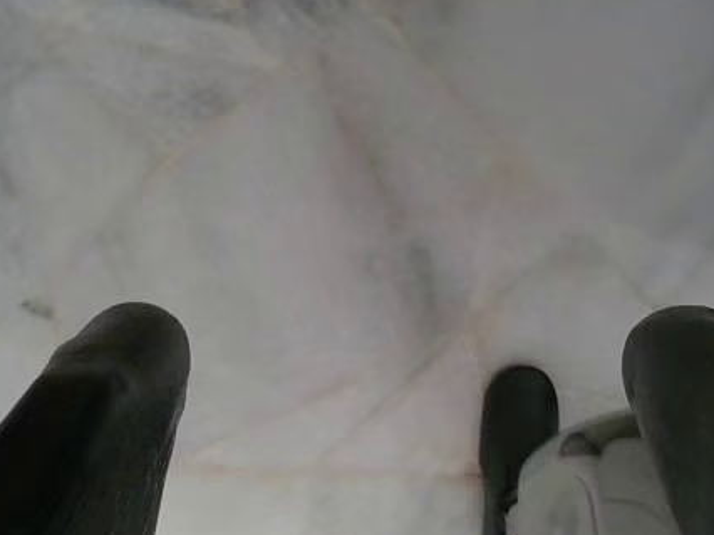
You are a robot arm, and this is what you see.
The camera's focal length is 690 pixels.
Tell me the distance from the camera to the spot at pixel x=652, y=420.
1) 0.093 metres 2) 0.050 metres
Answer: 1
Say the depth of the spot at pixel x=84, y=129.
1) 0.917 metres 2) 0.305 metres 3) 0.440 metres 4) 0.635 metres
Answer: 4
camera to the spot at pixel x=133, y=126 distance pls
1) 0.132 metres 2) 0.289 metres 3) 0.060 metres 4) 0.633 metres
Answer: 4
Guess how far the spot at pixel x=631, y=181 is from the lens.
1) 0.613 metres 2) 1.109 metres 3) 0.187 metres 4) 0.339 metres
Answer: 1
the depth at the spot at pixel x=9, y=77?
1) 1.259 metres 2) 0.641 metres
Answer: 2
Kindly provide the distance between the spot at pixel x=84, y=129 and the spot at pixel x=631, y=181.
1) 0.499 metres 2) 0.707 metres
Answer: 1
